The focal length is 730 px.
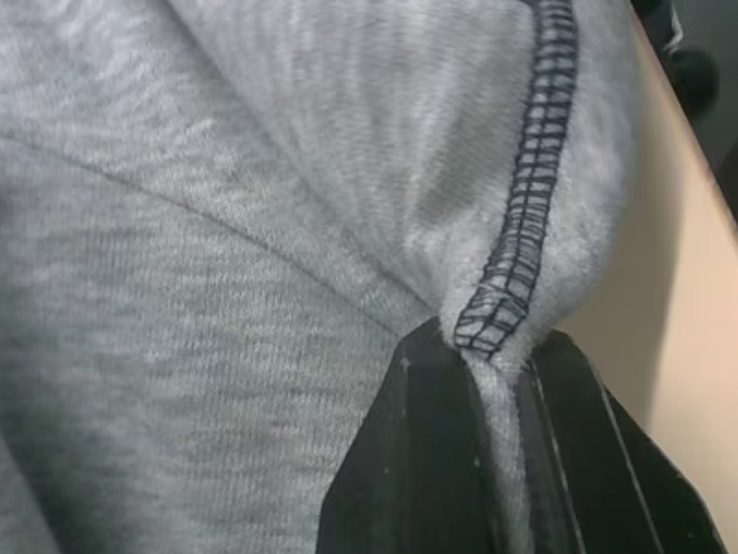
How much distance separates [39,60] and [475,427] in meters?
0.084

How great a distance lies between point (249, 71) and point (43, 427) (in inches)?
2.17

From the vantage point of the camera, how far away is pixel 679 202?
10.4 centimetres

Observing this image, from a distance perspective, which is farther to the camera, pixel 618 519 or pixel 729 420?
pixel 729 420

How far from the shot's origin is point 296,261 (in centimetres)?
10.0

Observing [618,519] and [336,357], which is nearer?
[618,519]

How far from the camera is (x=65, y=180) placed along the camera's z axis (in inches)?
4.10

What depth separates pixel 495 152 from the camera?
86 millimetres

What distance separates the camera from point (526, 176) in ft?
0.279

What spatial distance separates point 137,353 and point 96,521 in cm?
2.2

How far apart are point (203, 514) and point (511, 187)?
5.6cm

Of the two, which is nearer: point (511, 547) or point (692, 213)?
point (511, 547)

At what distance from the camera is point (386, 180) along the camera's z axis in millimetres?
92

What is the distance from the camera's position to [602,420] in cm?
7.1

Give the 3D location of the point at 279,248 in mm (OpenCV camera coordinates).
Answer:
(-12, -4, 100)

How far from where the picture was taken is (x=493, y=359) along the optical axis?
7.9cm

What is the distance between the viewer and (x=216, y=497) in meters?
0.094

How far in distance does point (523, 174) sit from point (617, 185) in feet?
0.039

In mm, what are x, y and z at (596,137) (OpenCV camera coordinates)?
(27, -17, 86)

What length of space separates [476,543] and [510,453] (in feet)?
0.053

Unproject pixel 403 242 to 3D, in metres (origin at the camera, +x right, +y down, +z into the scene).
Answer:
(0.004, -0.004, 0.093)
